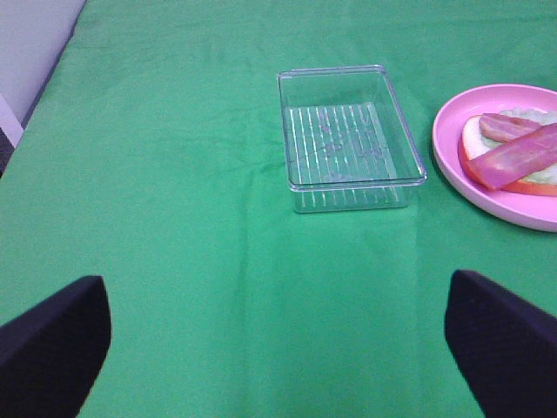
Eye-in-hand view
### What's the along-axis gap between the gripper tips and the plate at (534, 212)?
About 29.4 centimeters

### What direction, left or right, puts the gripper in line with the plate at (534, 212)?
Right

